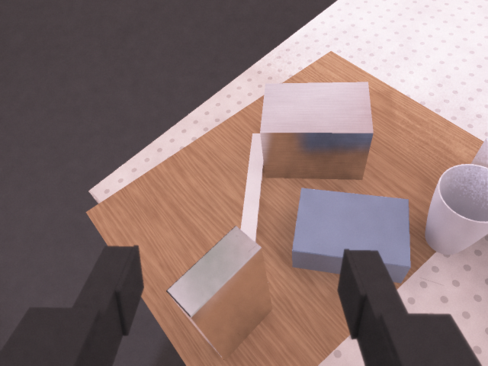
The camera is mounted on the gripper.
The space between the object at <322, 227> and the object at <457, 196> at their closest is 0.7in.
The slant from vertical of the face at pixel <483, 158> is 0 deg.
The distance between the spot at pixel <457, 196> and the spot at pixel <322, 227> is 5.2in.
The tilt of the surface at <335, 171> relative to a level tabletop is 90 deg.
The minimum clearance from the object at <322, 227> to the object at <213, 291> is 1.8in.
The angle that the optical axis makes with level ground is 55 deg.
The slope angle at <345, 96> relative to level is 0 deg.
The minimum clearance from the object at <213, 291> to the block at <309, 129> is 5.4in.
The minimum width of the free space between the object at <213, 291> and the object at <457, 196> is 6.3in.
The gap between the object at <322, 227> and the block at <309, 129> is 1.5in.
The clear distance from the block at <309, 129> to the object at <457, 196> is 2.9in.
